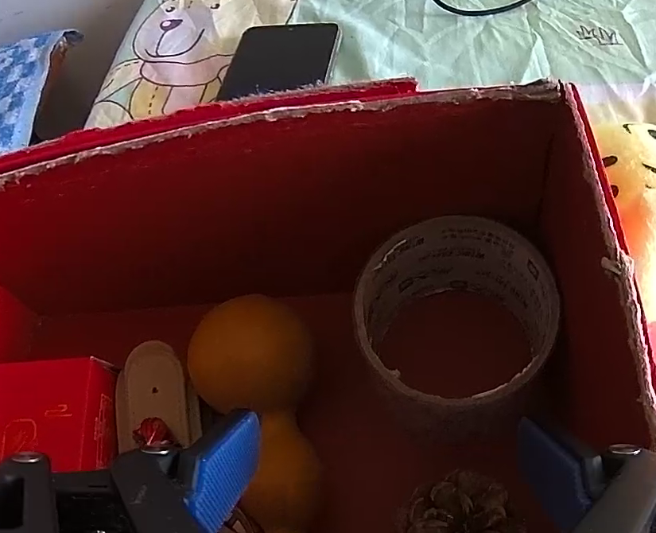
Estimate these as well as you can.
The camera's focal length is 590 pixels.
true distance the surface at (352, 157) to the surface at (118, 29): 0.532 m
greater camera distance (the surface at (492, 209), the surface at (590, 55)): the surface at (590, 55)
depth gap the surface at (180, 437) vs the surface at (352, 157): 0.032 m
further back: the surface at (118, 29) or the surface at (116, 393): the surface at (118, 29)
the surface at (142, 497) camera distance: 0.078 m
